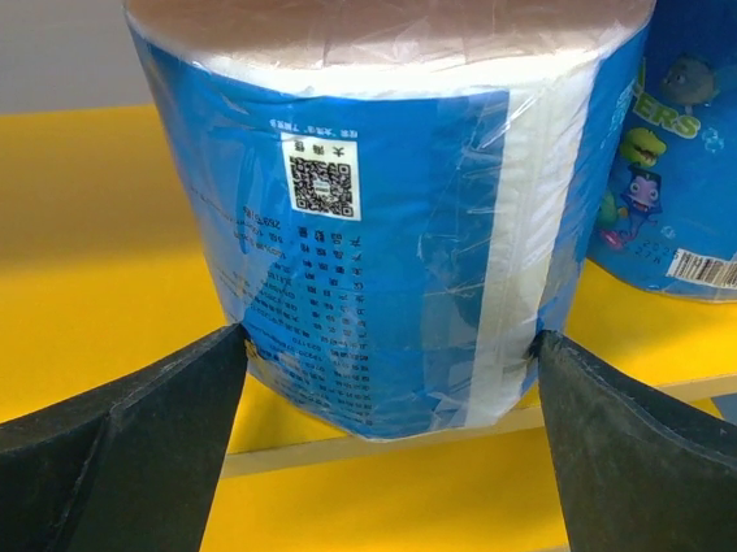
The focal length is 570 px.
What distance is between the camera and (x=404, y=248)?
9.8 cm

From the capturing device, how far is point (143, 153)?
258mm

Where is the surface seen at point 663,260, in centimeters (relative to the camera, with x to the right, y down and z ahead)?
(9.7, -0.5, 17.9)

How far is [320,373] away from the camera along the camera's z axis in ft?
0.423

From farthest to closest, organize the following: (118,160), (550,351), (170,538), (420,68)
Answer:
(118,160) → (550,351) → (170,538) → (420,68)

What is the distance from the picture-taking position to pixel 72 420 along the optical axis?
0.289 feet

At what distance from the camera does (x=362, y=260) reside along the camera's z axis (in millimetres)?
101

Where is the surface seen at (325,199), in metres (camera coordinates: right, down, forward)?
(-0.007, -0.012, 0.092)

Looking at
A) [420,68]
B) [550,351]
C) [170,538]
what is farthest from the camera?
[550,351]

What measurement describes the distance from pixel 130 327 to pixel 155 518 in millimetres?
98

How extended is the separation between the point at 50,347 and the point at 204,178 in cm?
11.5

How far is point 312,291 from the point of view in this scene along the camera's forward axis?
0.109m

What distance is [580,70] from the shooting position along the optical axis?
0.264 ft

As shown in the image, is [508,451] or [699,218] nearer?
[699,218]

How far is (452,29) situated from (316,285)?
0.051m

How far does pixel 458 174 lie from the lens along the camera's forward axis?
8.8 centimetres

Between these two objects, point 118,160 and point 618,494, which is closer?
point 618,494

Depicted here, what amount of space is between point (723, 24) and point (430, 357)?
0.354 ft

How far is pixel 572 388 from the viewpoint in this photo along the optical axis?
4.45 inches

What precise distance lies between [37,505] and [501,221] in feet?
0.255

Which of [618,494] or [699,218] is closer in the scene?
[618,494]

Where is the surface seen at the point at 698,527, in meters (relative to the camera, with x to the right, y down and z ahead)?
(0.038, 0.029, 0.062)

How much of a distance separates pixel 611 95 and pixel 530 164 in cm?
1.8
